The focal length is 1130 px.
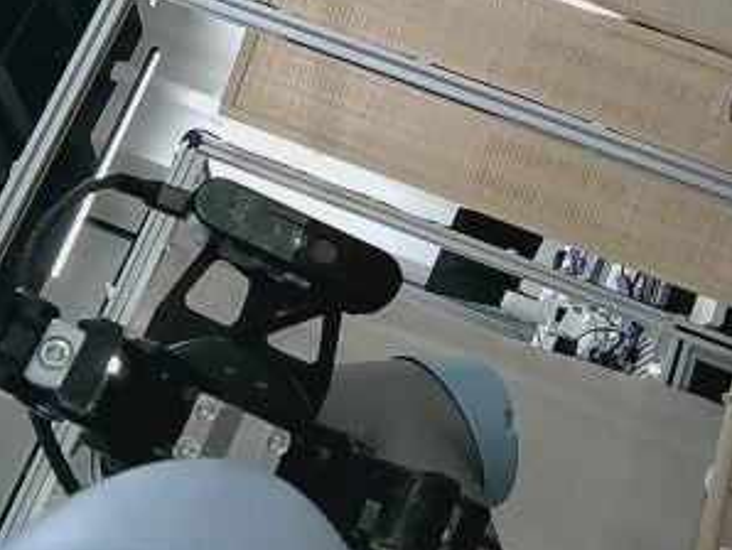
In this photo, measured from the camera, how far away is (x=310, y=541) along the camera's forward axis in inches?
7.21

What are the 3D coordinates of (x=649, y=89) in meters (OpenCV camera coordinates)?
(0.479, -0.314, 1.923)

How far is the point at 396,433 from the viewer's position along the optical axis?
503mm

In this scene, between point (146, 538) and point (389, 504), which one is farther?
point (389, 504)

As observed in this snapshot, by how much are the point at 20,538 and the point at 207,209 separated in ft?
0.879

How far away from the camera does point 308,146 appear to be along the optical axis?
198.8 centimetres

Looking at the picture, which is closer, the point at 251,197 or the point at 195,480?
the point at 195,480

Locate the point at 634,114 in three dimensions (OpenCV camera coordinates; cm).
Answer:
(45.1, -27.1, 191.5)

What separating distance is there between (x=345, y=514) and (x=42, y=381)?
3.45 inches

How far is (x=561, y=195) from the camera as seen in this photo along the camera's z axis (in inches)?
77.94

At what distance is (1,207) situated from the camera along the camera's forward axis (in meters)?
1.393

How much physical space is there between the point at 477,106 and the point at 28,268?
3.800 feet

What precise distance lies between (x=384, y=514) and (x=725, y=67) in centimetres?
179.6

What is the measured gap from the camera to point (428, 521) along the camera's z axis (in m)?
0.292

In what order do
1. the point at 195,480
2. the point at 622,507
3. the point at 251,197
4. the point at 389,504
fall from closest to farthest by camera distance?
the point at 195,480
the point at 389,504
the point at 251,197
the point at 622,507

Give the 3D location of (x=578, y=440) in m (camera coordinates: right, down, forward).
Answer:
(0.357, 0.277, 1.963)

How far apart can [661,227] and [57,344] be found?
1.776 metres

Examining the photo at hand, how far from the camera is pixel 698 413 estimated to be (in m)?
1.982

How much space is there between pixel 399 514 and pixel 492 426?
25.0 centimetres

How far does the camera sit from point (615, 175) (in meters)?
1.985

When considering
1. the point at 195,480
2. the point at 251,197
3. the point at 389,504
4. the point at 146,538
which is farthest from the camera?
the point at 251,197

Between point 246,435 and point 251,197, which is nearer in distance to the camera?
point 246,435

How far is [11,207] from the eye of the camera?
1.389 m
